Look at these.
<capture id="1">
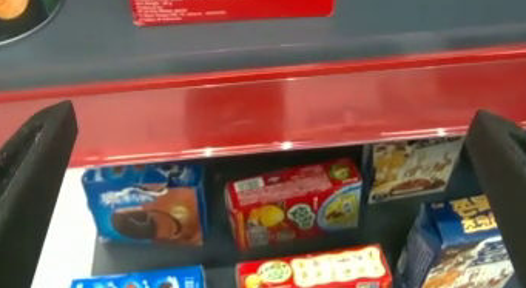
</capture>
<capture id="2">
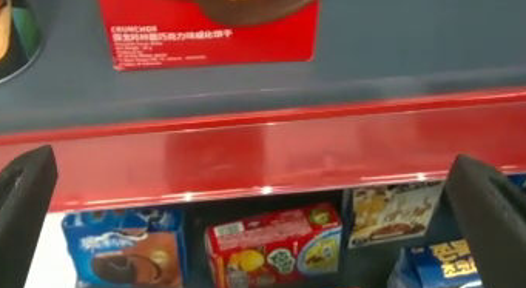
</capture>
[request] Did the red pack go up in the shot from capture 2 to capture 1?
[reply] yes
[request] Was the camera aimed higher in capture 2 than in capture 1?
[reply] yes
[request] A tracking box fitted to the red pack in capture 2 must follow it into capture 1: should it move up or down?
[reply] up
